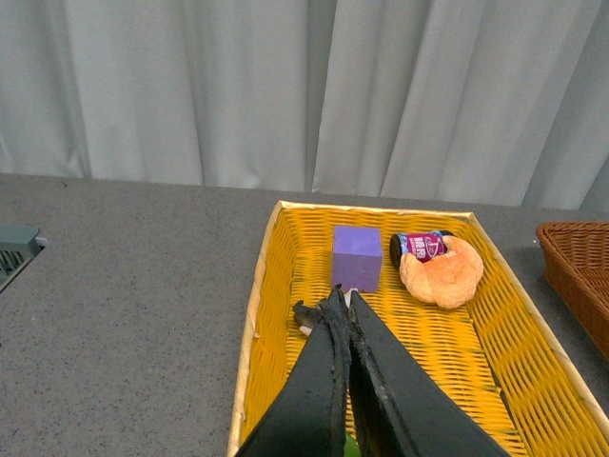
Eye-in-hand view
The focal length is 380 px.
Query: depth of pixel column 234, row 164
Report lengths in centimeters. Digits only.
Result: 67.1
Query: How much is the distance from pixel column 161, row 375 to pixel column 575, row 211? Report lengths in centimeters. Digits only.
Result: 73.5
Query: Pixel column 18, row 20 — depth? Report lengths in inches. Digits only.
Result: 21.5
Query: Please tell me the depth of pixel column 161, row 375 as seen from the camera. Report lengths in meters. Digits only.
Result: 0.370
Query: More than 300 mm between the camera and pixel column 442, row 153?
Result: Yep
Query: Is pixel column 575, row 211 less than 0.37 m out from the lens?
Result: Nope
